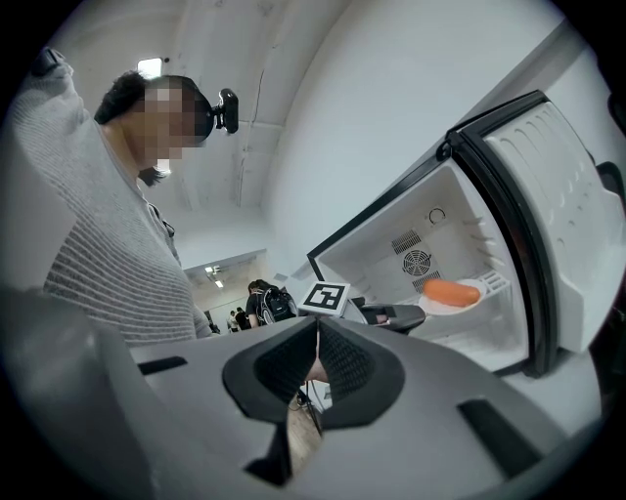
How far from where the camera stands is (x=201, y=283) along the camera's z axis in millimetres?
3767

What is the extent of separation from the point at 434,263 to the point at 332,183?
1105mm

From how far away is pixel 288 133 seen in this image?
1537 mm

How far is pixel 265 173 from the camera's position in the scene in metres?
2.22

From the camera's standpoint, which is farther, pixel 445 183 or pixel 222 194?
pixel 222 194

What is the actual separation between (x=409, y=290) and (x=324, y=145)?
132.8 cm

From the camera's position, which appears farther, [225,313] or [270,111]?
[225,313]

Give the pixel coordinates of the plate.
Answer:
[436, 307]

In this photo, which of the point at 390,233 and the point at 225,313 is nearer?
the point at 390,233

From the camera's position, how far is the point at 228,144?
1.63 meters

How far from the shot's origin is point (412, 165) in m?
0.71

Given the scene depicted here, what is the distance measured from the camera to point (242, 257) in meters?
2.44

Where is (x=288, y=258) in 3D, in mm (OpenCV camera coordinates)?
(-458, 201, 2443)

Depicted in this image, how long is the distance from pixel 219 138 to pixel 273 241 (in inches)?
74.47

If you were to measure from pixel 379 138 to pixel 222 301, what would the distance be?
500.7cm

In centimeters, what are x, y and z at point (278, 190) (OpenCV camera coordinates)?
(-55.5, -83.1, 210.0)

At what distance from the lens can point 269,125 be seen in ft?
4.79

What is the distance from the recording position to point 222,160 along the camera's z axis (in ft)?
5.96
